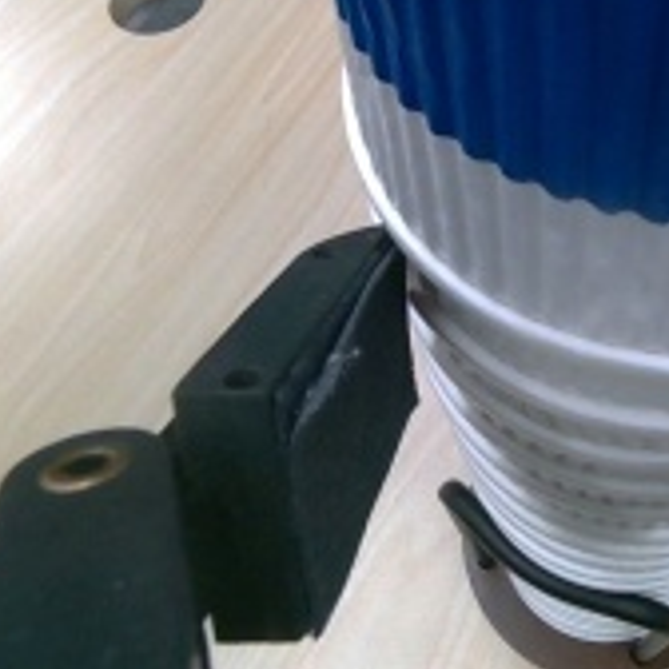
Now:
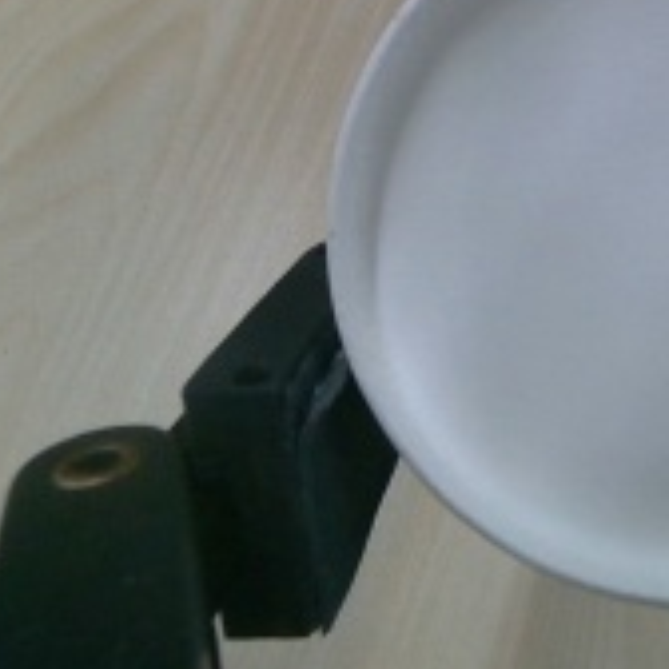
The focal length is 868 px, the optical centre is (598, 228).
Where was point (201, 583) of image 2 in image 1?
on the gripper
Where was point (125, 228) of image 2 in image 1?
hidden
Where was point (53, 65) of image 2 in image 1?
hidden
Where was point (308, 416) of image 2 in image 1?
on the gripper
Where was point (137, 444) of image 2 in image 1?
on the gripper
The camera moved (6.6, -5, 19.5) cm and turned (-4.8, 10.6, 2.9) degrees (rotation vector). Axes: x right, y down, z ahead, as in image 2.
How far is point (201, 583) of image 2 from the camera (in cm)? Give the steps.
Same point in image 1: it moves with the camera, so can't triangulate
Estimated depth: about 5.8 cm
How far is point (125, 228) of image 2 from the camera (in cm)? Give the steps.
Same point in image 1: hidden, so can't triangulate
Estimated depth: about 21.4 cm
